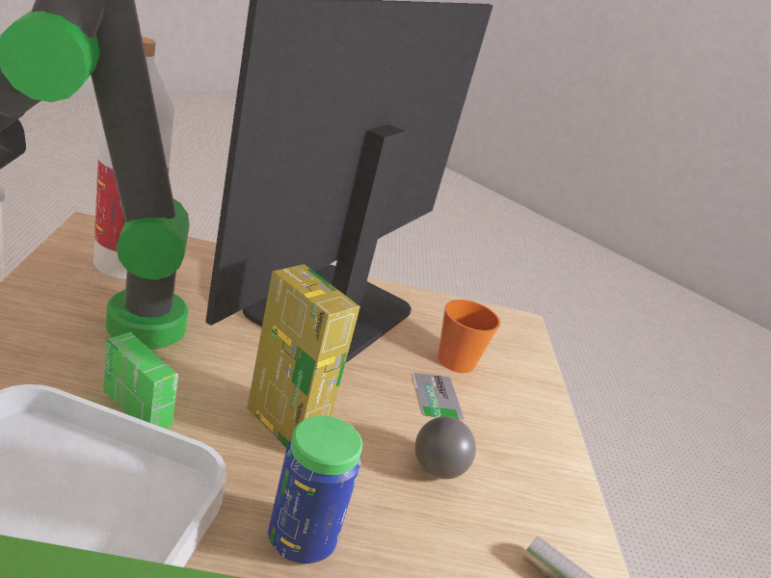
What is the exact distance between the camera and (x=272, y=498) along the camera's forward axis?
0.686 meters

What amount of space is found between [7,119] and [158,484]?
375 millimetres

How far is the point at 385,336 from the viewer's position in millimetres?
988

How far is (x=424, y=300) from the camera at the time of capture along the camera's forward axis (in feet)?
3.634

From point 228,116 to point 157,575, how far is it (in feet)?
13.689

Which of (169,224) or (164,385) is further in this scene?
(169,224)

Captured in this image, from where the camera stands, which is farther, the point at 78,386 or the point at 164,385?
the point at 78,386

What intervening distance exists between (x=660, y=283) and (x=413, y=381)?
9.812 ft

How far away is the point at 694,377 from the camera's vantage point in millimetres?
2807

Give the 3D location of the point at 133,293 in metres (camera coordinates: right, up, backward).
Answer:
(-0.295, -0.005, -0.820)

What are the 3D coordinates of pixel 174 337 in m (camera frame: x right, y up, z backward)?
(-0.255, -0.059, -0.850)

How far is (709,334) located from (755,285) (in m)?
0.431

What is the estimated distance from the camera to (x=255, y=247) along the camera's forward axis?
0.753 meters

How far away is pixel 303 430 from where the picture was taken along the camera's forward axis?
59.5 centimetres

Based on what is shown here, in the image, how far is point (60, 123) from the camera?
3497 mm

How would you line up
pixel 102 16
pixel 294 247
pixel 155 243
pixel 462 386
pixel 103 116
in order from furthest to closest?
pixel 462 386 > pixel 294 247 > pixel 155 243 > pixel 103 116 > pixel 102 16

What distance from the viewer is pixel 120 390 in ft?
2.404
